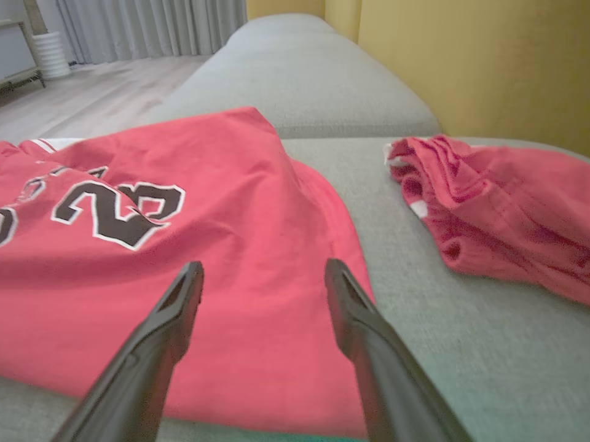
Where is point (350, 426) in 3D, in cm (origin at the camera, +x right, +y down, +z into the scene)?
(2.1, 7.9, 11.2)

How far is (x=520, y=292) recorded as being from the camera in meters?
0.178

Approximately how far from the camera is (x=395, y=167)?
0.892 ft

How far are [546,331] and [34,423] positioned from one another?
246 mm

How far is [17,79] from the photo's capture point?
2077 millimetres

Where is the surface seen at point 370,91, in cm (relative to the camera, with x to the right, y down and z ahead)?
(13.8, -24.1, 60.1)

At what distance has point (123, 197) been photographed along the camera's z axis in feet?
0.627

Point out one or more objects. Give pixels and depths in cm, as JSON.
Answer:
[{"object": "red cloth", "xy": [112, 275], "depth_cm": 16.1}]

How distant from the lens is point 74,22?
2958mm

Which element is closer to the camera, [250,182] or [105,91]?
[250,182]

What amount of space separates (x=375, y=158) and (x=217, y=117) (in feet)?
0.519

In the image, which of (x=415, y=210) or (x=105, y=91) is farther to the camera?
(x=105, y=91)

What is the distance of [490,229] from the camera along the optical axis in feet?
0.534

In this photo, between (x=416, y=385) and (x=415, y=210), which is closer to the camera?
(x=416, y=385)

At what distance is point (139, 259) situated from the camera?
0.165 metres

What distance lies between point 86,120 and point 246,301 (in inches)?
77.84

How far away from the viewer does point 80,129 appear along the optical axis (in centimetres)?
149.8

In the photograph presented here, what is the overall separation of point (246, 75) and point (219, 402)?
2.250ft
